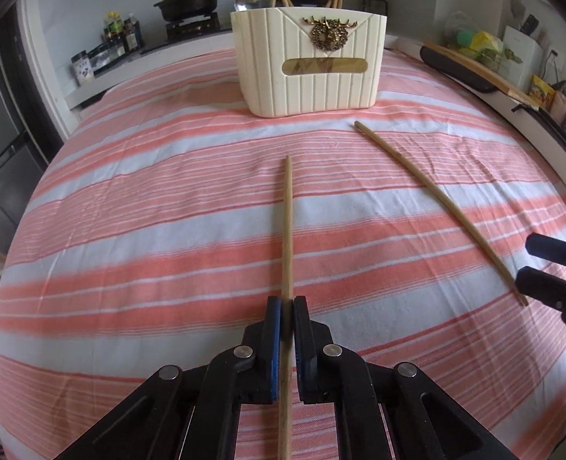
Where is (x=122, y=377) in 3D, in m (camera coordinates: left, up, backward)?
(0.095, -0.085, -0.098)

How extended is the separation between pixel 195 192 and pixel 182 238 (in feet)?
0.143

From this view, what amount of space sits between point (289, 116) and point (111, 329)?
258mm

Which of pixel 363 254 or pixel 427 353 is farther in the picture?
pixel 363 254

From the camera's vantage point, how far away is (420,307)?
4.69 inches

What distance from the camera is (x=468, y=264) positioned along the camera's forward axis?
0.133 metres

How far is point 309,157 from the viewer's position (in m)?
0.197

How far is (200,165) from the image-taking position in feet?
0.656

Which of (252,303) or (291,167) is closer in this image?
(252,303)

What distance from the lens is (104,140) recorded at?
0.256 meters

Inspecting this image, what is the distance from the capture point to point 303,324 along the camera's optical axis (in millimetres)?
92

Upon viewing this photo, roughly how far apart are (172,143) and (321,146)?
15.4 centimetres

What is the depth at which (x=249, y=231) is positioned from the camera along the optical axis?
156mm

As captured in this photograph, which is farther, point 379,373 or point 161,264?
point 161,264

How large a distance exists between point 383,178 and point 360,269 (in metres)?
0.088

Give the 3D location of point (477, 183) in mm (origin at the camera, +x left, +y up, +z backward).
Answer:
(-199, 51, -185)

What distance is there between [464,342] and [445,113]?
0.324 metres

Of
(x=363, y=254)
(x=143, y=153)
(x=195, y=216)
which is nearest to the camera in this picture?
(x=363, y=254)

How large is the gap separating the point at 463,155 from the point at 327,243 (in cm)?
21.2

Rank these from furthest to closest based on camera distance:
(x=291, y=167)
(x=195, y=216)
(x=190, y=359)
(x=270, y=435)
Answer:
(x=291, y=167) → (x=195, y=216) → (x=190, y=359) → (x=270, y=435)

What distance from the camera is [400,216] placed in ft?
0.523

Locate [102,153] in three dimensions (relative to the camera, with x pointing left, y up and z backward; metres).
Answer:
(0.233, 0.103, -0.236)

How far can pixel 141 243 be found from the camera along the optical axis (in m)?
0.154
